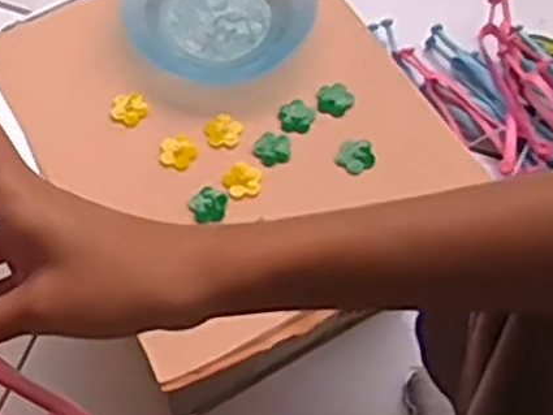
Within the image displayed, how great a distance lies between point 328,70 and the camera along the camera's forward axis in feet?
1.903

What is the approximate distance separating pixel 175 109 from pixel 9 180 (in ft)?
0.862

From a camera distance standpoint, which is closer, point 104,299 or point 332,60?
point 104,299

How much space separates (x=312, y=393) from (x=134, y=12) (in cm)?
34.0

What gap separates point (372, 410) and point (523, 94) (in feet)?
1.061

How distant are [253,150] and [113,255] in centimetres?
25.7

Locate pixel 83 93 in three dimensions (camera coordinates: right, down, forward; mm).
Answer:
(-128, -76, 570)

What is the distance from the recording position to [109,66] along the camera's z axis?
570 millimetres

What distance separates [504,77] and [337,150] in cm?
33.8

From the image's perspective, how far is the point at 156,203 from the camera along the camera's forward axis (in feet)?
1.810

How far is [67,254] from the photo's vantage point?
1.019ft

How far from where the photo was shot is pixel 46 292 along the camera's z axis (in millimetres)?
310

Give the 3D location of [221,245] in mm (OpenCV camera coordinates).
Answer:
(-21, 13, 323)

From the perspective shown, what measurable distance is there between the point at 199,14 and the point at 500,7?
36.2 cm

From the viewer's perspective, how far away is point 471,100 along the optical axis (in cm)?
83.8

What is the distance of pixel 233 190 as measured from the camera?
0.549m

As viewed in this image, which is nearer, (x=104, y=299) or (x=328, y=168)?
(x=104, y=299)

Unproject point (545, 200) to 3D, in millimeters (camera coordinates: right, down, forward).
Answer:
(93, -3, 326)

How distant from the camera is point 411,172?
0.550 metres

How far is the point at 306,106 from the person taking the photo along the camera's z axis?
57.5 cm
